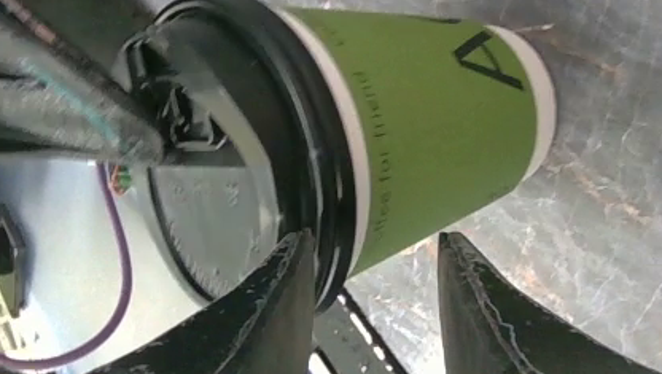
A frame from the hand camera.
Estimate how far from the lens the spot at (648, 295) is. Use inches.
8.5
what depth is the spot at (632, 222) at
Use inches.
8.4
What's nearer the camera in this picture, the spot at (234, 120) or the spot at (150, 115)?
spot at (234, 120)
